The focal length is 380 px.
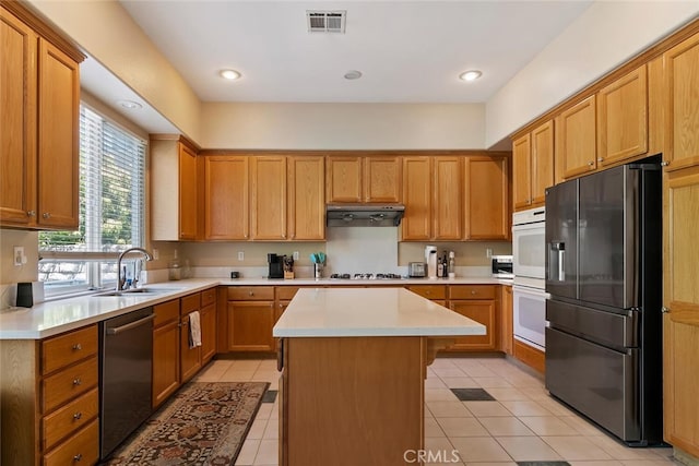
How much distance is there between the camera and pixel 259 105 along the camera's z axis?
14.2 feet

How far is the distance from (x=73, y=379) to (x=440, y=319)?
171 cm

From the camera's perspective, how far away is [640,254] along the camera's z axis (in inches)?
85.5

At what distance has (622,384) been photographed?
2236 mm

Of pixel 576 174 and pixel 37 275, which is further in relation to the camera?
pixel 576 174

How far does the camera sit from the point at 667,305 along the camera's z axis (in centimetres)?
206

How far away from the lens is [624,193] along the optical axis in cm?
222

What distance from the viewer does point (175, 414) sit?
271 cm

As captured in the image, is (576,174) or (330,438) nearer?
(330,438)

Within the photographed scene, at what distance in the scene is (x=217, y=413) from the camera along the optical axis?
2738mm

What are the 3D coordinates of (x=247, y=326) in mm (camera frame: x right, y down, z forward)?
(-1072, 986, 4031)

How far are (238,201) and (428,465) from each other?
3274 mm

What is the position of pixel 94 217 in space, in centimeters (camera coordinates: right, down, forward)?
(-199, -12, 299)

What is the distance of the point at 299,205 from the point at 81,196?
6.89 feet

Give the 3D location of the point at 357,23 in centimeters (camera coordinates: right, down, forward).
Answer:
(6, -152, 279)

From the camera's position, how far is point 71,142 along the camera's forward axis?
2191mm

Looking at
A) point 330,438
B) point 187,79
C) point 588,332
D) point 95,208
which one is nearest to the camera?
point 330,438

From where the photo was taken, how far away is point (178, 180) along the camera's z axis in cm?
386

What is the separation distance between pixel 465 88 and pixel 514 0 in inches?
56.7

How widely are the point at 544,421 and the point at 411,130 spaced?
10.2ft

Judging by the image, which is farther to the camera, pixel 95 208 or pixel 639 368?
pixel 95 208

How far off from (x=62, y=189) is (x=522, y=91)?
364 centimetres

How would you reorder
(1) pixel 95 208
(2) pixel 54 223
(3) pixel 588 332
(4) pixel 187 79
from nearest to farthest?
(2) pixel 54 223 → (3) pixel 588 332 → (1) pixel 95 208 → (4) pixel 187 79
